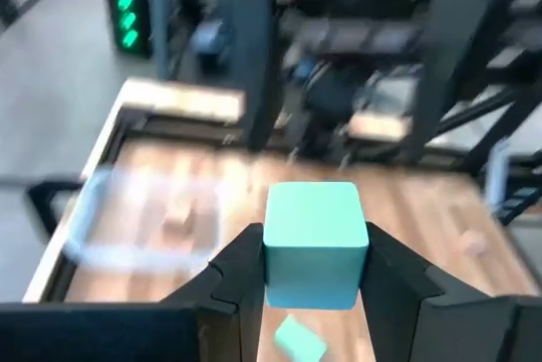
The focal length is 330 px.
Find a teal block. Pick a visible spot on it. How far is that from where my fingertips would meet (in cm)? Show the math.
Where the fingertips would meet: pixel (311, 241), depth ≈ 11.0 cm
Teal block: pixel (316, 241), depth ≈ 9.1 cm
Ahead = object depth - fingertip depth = 9.1 - 11.0 = -1.9 cm
Right of the fingertips ≈ 0.0 cm
Down from the fingertips ≈ -0.3 cm
Distance = √(ahead² + right² + down²) = √((-1.9)² + 0.0² + (-0.3)²) = 1.9 cm
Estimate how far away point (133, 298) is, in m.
0.406
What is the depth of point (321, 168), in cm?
64.6
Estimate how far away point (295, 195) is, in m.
0.106
